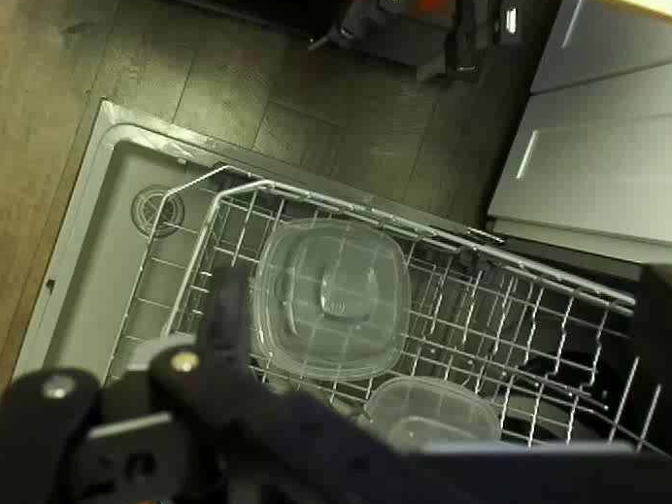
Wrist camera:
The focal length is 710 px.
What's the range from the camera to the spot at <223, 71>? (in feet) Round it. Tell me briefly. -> I'd say 4 feet.
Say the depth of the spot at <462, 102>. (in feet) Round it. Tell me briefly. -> Somewhere near 5 feet.
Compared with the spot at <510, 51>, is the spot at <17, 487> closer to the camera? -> yep
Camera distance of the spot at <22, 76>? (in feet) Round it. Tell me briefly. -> Maybe 4 feet.
